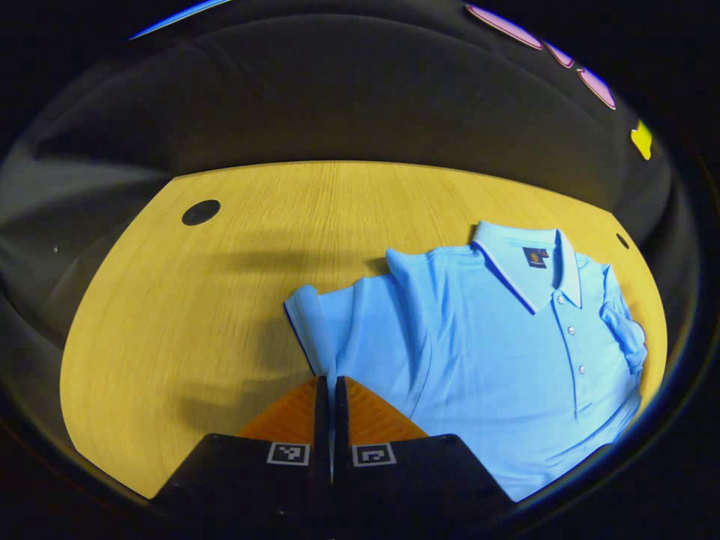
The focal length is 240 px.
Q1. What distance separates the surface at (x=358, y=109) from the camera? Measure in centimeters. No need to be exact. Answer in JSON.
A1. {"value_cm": 23}

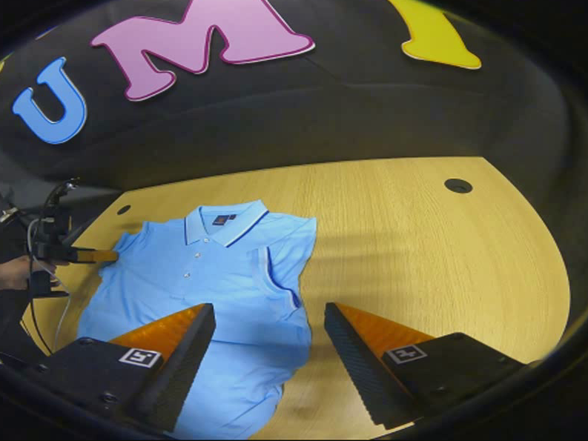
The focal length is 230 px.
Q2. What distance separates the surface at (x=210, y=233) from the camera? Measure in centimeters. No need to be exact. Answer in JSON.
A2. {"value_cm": 39}

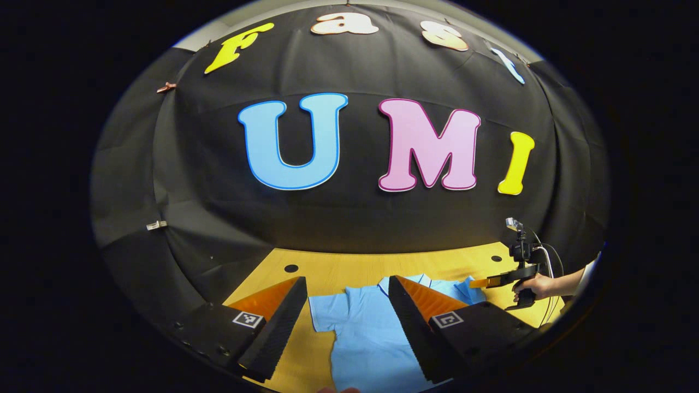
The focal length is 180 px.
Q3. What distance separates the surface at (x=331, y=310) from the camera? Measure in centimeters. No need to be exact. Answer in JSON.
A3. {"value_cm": 39}

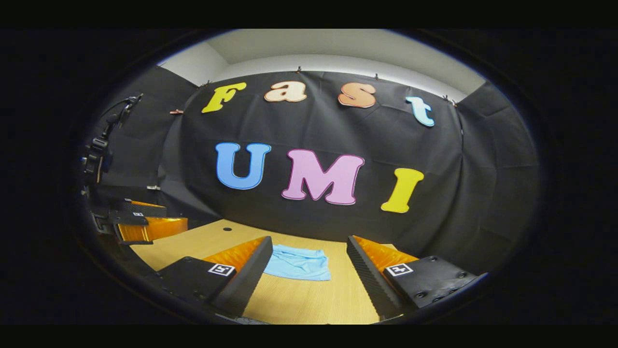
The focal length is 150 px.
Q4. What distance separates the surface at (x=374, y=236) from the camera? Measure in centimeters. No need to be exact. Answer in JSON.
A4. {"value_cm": 78}

